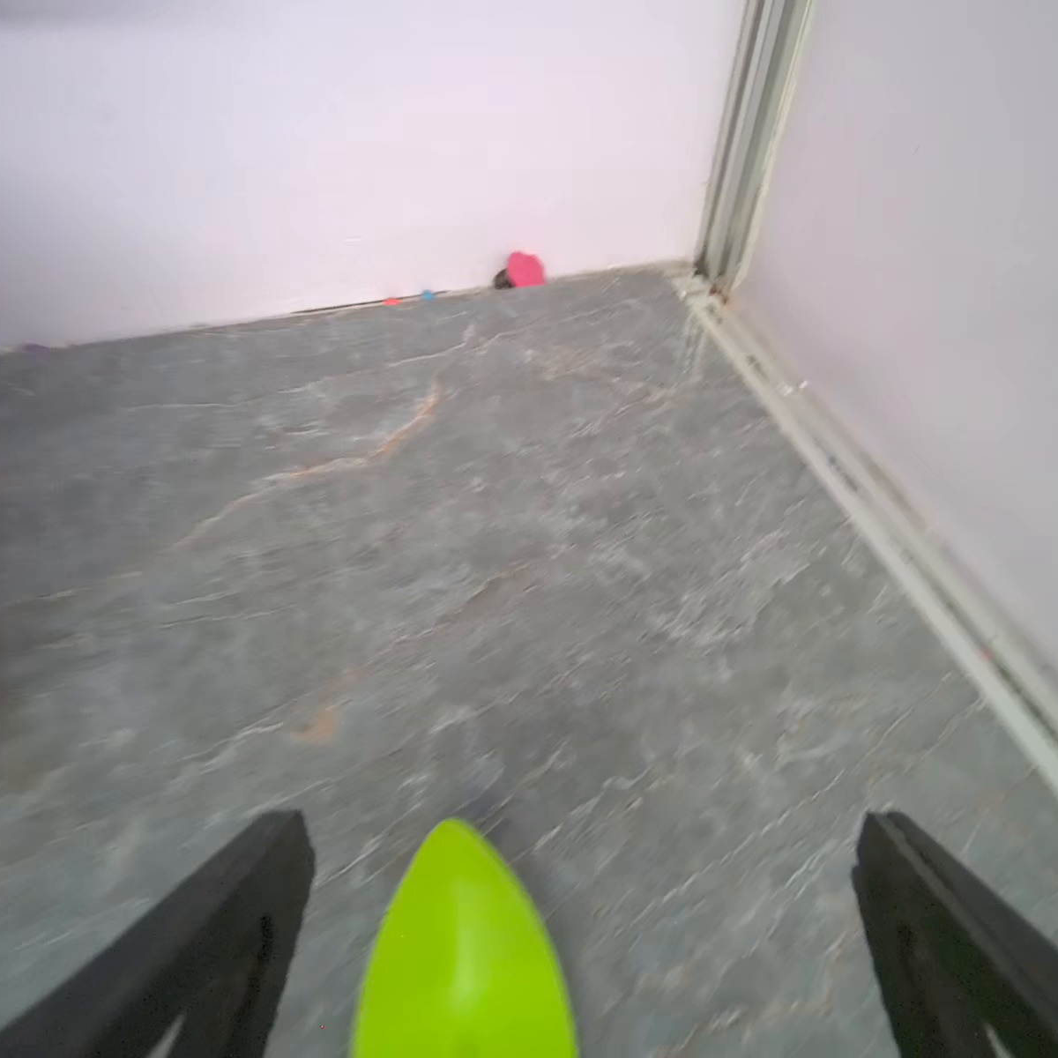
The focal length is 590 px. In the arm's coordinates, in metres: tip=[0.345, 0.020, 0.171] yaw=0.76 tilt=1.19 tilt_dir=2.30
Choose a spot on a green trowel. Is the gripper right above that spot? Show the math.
Green trowel: at (463, 994)
Where the gripper would land: (546, 973)
Offset right in the image ≈ -0.028 m
Offset up in the image ≈ -0.005 m
Image right, in the arm's axes = (cos(yaw), sin(yaw)) = (cos(0.76), sin(0.76)) = (0.725, 0.689)
Image up, in the arm's axes = (-sin(yaw), cos(yaw)) = (-0.689, 0.725)
Move = offset right × image right + offset up × image up = -0.028 × (0.725, 0.689) + (-0.005) × (-0.689, 0.725) = (-0.017, -0.023) m
Target = tip + move = (0.345, 0.020) + (-0.017, -0.023) = (0.328, -0.003) m
Length of the move = √((-0.017)² + (-0.023)²) = 0.029 m
Lined up (within 0.02 m)? 0.029 ≥ 0.02, so no
